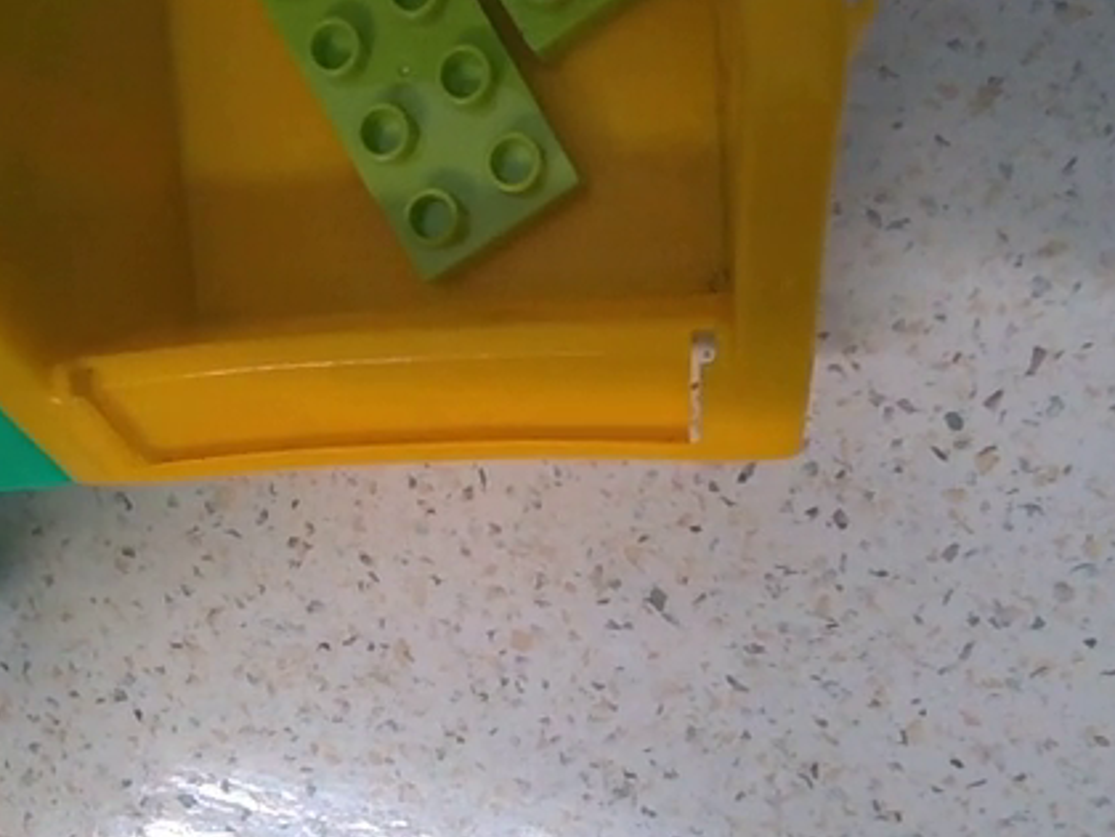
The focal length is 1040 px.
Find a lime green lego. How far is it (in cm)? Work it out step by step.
Position in the image: (428, 99)
Opposite edges: (329, 114), (488, 23)
Apparent size = √((488 - 329)² + (114 - 23)²) = 183 px
Actual size ≈ 3.0 cm
Distance = focal length × actual size / apparent size = 1040 × 3.0 / 183 = 17.0 cm
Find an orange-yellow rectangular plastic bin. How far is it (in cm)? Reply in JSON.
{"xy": [57, 126], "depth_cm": 15.7}
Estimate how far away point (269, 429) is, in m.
0.160
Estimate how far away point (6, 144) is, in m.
0.146
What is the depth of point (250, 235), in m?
0.191
